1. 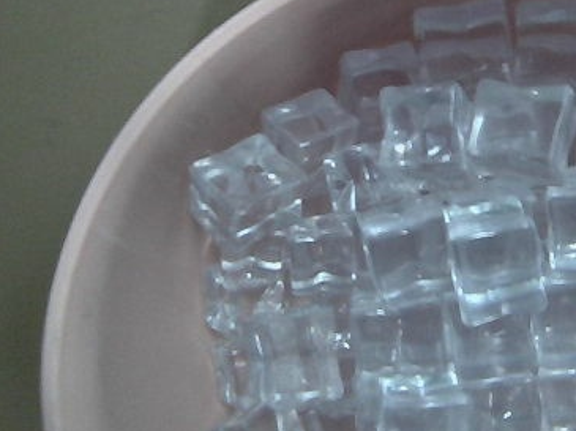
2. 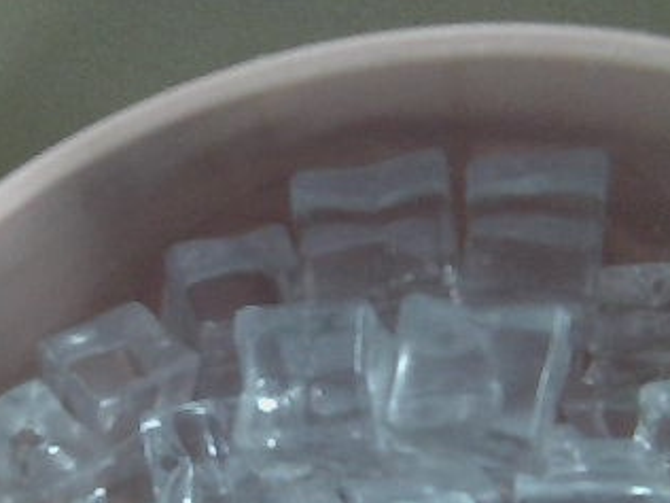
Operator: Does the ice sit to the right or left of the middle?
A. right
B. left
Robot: B
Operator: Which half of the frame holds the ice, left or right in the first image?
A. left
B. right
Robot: B
